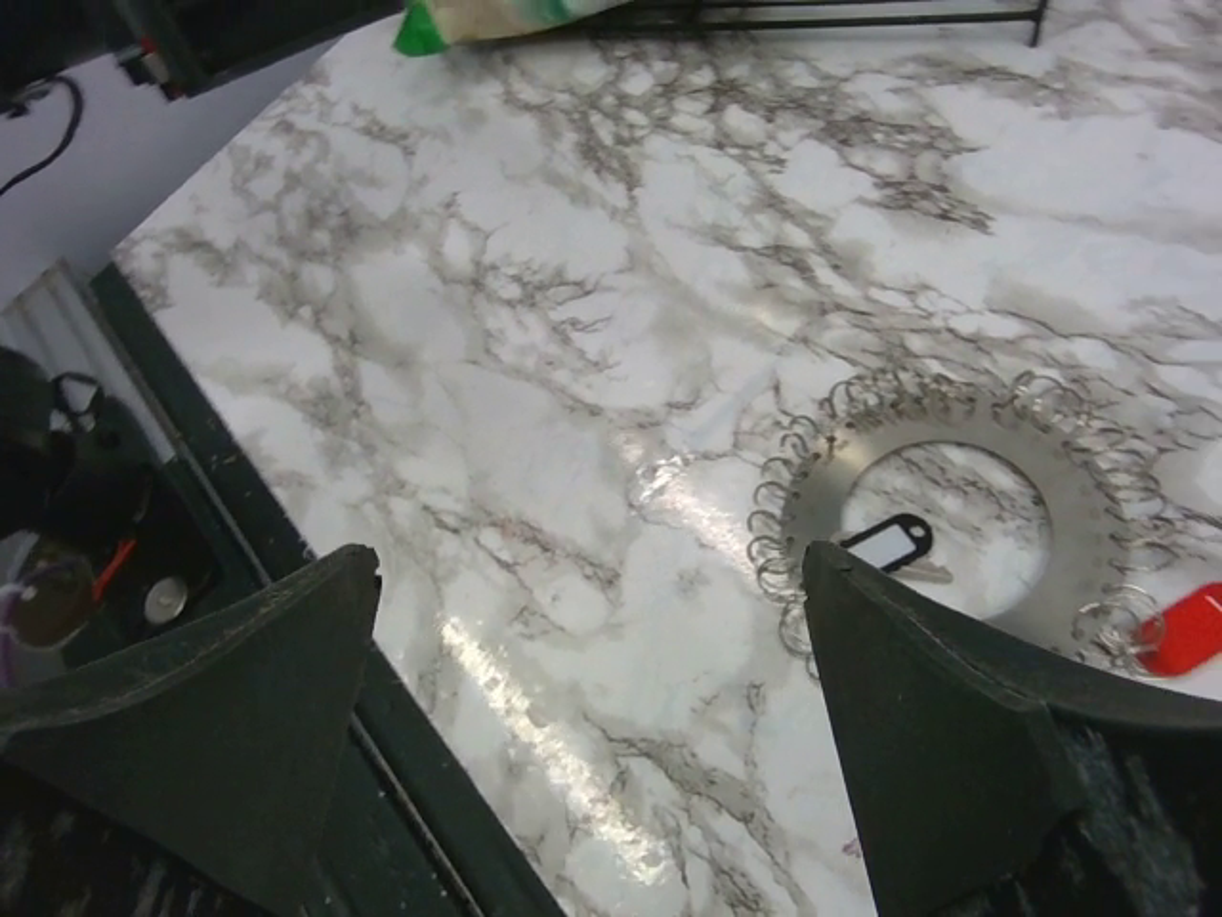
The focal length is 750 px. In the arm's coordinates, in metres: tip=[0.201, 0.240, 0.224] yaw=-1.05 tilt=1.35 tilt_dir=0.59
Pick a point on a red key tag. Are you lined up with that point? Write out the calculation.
Red key tag: at (1186, 635)
Where the gripper would land if lowered vertically: (744, 712)
Gap right in the picture ≈ 0.174 m
Gap up in the picture ≈ 0.019 m
Picture right, in the arm's axes = (cos(yaw), sin(yaw)) = (cos(-1.05), sin(-1.05)) = (0.498, -0.867)
Picture up, in the arm's axes = (-sin(yaw), cos(yaw)) = (0.867, 0.498)
Move = gap right × picture right + gap up × picture up = 0.174 × (0.498, -0.867) + 0.019 × (0.867, 0.498) = (0.103, -0.141) m
Target = tip + move = (0.201, 0.240) + (0.103, -0.141) = (0.304, 0.099) m
Length of the move = √(0.103² + (-0.141)²) = 0.175 m
Lined up (within 0.02 m)? 0.175 ≥ 0.02, so no
